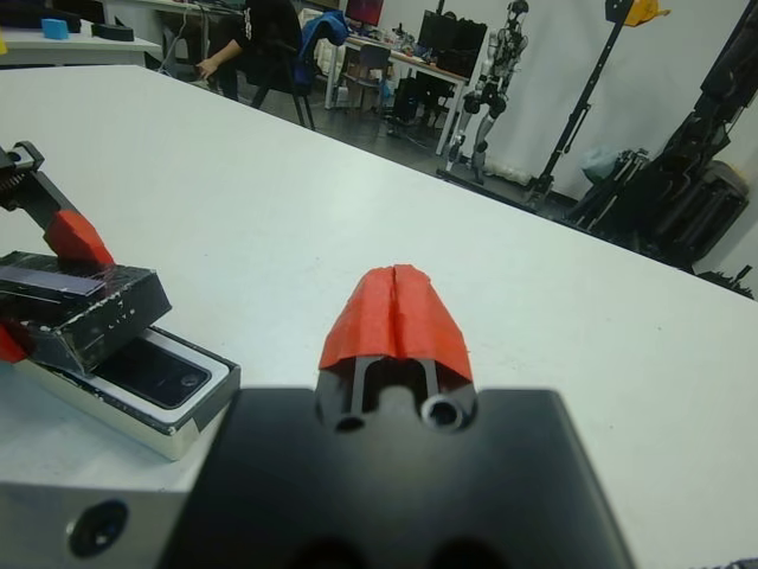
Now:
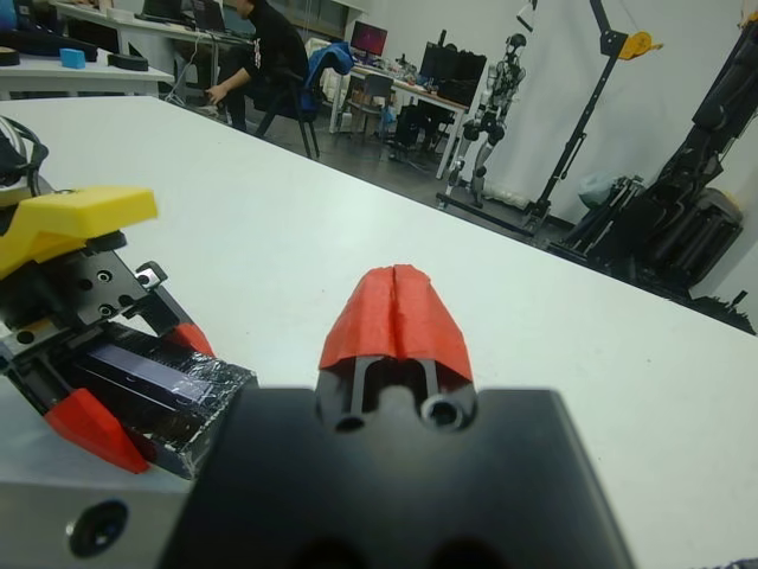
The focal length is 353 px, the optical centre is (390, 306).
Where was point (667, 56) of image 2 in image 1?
[672, 24]
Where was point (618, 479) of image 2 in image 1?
[632, 448]
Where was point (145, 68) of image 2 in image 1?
[130, 38]
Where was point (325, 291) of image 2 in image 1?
[322, 259]
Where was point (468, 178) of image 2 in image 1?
[469, 153]
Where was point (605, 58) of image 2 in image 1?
[610, 25]
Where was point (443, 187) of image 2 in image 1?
[443, 163]
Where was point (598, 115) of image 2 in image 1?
[603, 85]
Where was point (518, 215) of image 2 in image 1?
[520, 191]
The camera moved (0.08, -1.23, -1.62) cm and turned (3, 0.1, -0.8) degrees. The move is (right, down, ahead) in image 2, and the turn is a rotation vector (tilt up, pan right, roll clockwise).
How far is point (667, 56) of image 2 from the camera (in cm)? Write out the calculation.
In image 1: (672, 24)
Lens distortion: too large to triangulate
Depth by eye ~ 221.8 cm
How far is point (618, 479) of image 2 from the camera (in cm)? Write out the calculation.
In image 1: (632, 448)
Lens distortion: small
Corrected for the turn = (632, 448) rotated by (-3, -0.1, 0.8) degrees = (635, 473)
Shift in x = 635 - 618 = 17 px
Pixels from centre = 635 - 390 = 245 px
Depth = (focal length * move right - pixels from centre * move ahead) / shift = (353 * 0.08 - 245 * (-1.62)) / 17 = (28.24 - (-396.9)) / 17 = 425.14 / 17 = 25.0 cm
